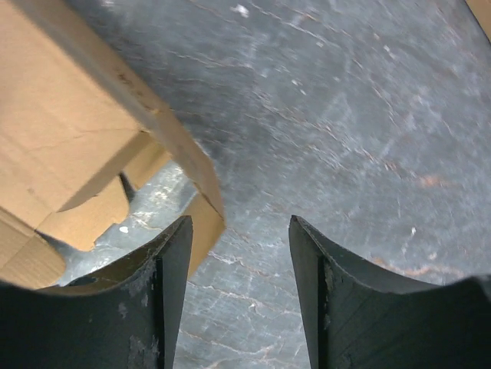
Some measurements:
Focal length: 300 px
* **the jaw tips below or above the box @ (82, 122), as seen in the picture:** below
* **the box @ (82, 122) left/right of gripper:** left
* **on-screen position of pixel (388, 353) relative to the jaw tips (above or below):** below
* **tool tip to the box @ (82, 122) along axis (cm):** 2.4
